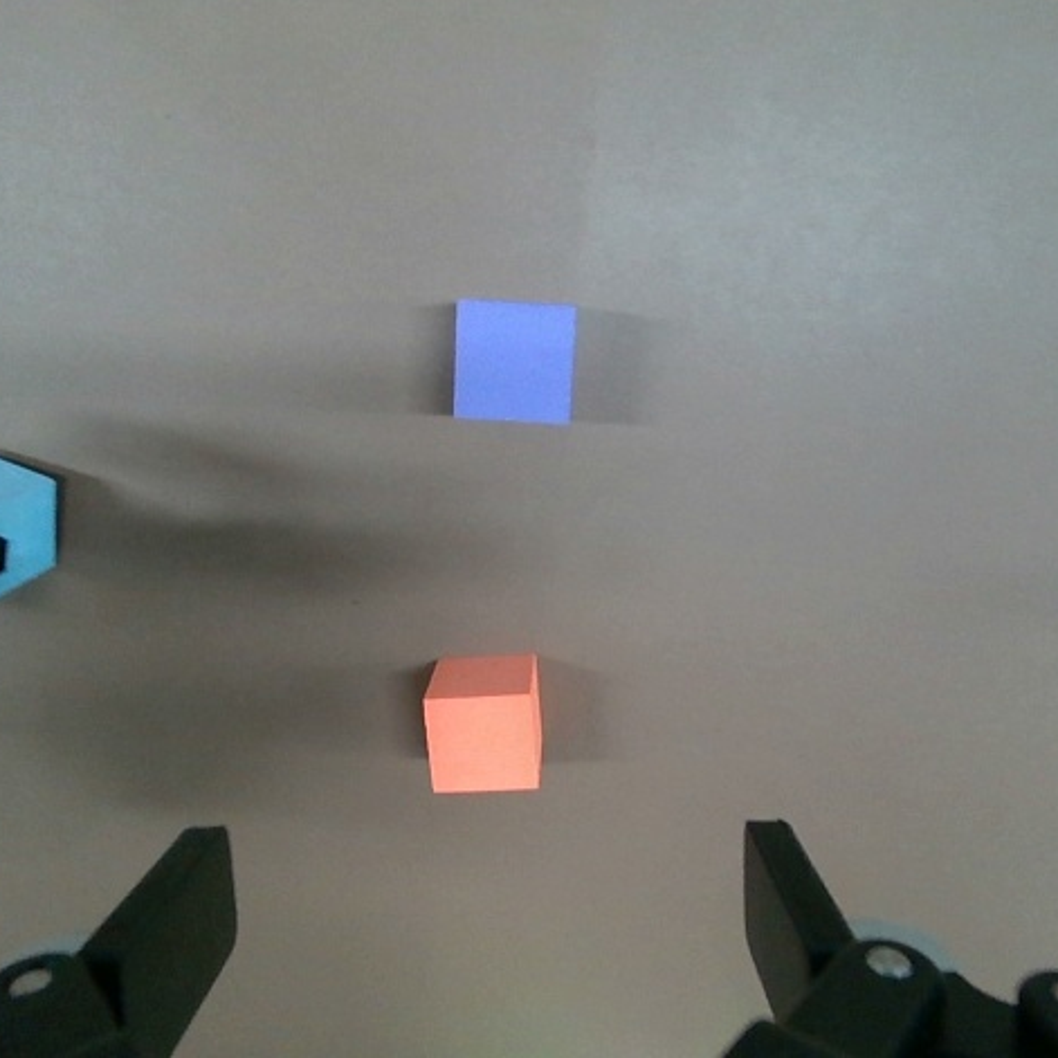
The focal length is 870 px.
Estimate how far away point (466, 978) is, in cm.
61.5
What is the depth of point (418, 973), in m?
0.615
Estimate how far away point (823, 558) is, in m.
0.526
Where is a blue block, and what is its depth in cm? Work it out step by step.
Location: (513, 344)
Edge pixels: (456, 358), (573, 365)
Apparent span = √((573 - 456)² + (365 - 358)²) = 117 px
True span ≈ 5.9 cm
Distance = focal length × true span / apparent span = 870 × 5.9 / 117 = 43.9 cm
